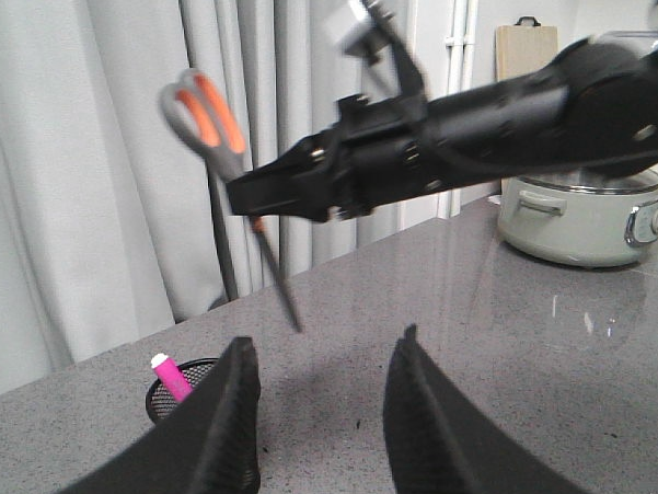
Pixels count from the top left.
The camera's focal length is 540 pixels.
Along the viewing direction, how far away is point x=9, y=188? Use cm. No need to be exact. about 57 centimeters
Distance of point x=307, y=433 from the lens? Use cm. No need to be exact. about 53 centimeters
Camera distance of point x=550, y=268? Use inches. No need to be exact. about 35 inches
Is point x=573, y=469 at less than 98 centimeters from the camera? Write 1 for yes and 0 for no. 1
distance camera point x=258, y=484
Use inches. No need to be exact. about 19 inches
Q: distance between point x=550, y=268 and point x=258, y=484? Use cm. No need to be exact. about 60 centimeters
